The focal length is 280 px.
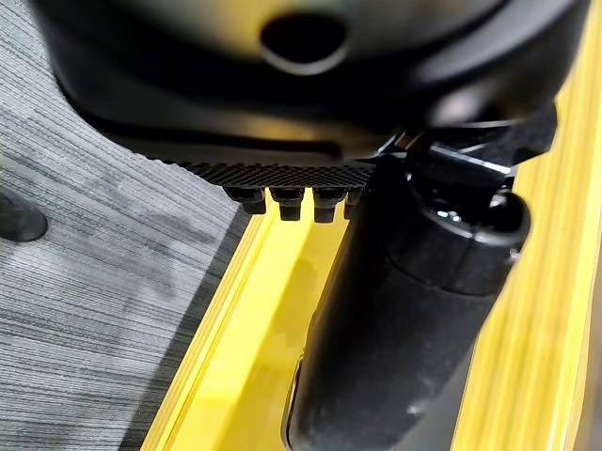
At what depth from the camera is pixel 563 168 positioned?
207 millimetres

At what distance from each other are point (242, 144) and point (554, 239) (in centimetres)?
22.2

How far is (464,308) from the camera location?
0.203 feet

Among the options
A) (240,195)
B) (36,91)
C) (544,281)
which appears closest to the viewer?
(240,195)

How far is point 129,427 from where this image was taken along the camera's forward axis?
0.517 meters

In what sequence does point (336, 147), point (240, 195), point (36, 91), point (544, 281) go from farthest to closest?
point (36, 91), point (544, 281), point (240, 195), point (336, 147)

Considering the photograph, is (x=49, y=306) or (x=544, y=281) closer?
(x=544, y=281)

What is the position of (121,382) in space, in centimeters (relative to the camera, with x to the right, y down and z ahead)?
(-34.5, 26.6, 51.1)

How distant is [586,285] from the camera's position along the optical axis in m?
0.174

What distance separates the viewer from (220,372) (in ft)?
1.372

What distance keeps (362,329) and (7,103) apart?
62.5cm

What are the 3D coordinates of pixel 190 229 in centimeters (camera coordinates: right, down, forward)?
(-25.3, -1.1, 58.3)

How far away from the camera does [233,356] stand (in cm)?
43.0

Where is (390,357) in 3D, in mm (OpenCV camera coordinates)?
(18, 29, 67)

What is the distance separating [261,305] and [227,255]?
220mm

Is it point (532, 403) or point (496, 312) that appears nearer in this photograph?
point (532, 403)

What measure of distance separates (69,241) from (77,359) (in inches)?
7.75

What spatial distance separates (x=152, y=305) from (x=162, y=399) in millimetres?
186

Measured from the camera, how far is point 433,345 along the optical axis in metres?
0.065

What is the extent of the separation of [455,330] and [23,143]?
0.621 m

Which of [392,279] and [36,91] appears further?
[36,91]

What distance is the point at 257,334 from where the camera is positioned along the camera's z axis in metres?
0.454

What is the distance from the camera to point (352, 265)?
0.218 feet
